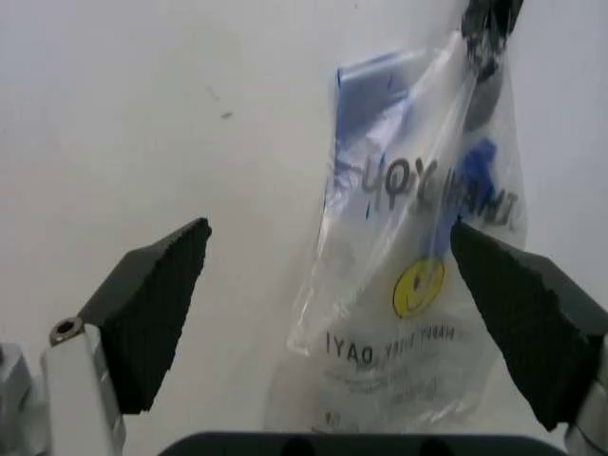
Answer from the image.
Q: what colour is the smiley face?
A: Yellow
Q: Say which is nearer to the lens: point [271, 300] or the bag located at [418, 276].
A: the bag located at [418, 276]
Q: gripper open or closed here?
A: The gripper is open.
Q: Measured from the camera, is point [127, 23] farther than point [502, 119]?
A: no
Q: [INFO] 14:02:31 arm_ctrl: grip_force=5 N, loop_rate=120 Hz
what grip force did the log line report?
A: 5 N
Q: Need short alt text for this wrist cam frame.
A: Plastic bag on a white surface, seen from a gripper
